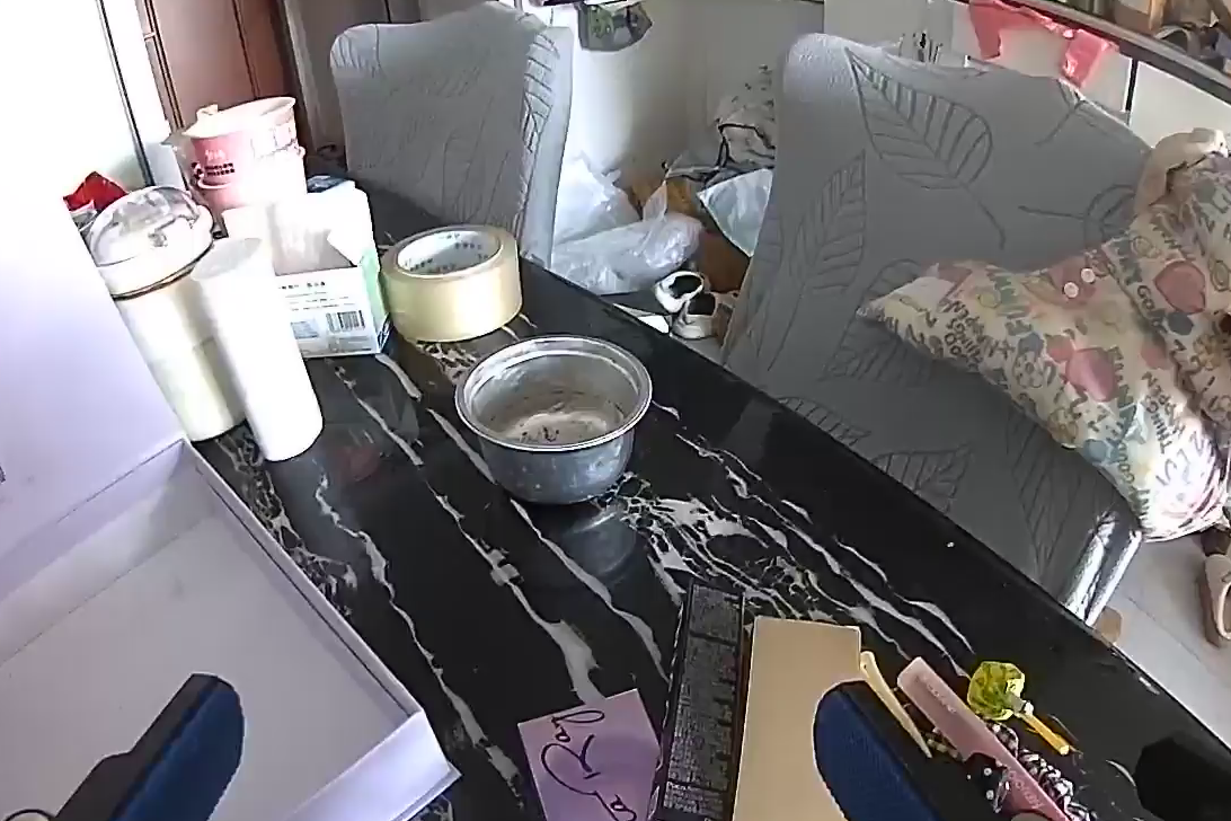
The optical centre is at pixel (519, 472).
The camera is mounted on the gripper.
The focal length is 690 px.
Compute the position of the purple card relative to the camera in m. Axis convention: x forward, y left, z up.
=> 0.247, -0.026, -0.105
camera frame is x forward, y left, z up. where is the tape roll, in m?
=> 0.467, 0.048, 0.137
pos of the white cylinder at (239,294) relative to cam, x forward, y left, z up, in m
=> 0.342, 0.152, 0.100
